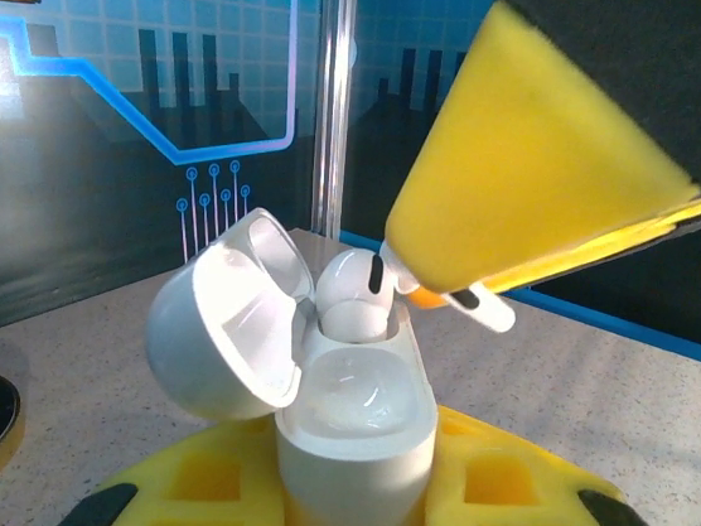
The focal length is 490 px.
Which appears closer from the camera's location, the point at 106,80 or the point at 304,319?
the point at 304,319

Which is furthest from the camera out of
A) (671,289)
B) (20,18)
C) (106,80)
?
(671,289)

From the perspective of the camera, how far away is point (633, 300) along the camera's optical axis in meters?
0.62

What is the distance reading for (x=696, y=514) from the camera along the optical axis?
1.137 ft

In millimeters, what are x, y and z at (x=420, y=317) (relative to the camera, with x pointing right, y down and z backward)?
(83, 64, -585)

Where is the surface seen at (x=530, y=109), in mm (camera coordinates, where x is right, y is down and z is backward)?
(23, -20, -62)

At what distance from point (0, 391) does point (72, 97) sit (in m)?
0.30

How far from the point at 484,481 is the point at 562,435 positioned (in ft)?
1.30

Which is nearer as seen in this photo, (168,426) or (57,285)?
(168,426)

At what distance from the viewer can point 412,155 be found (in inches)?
29.66

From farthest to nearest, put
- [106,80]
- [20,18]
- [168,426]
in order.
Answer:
[106,80]
[20,18]
[168,426]

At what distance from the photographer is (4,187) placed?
1.547ft

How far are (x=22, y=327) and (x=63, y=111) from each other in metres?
0.23

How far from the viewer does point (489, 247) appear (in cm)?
7.1

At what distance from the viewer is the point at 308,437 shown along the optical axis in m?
0.06

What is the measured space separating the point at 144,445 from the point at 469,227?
37.3 cm

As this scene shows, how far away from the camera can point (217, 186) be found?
682mm

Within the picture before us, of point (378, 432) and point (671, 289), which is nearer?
point (378, 432)

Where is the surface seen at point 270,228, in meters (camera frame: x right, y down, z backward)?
(-0.016, -0.007, -0.096)

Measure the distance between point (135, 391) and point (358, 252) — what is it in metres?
0.40

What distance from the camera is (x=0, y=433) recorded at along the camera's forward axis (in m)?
0.34

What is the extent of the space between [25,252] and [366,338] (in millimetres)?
541

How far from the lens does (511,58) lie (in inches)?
2.43
